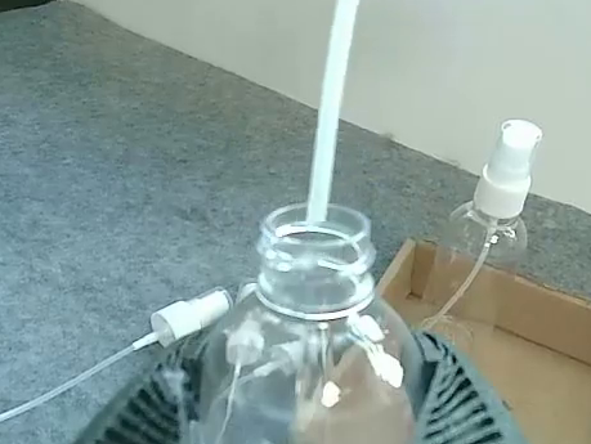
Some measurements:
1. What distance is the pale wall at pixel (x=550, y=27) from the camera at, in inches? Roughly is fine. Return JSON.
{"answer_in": 16}
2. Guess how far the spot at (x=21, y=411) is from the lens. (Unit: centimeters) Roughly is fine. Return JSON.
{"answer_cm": 28}
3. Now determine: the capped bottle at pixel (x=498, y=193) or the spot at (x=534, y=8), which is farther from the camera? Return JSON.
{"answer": "spot at (x=534, y=8)"}
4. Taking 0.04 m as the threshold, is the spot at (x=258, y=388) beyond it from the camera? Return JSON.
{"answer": true}
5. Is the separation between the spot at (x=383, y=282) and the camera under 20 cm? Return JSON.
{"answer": false}
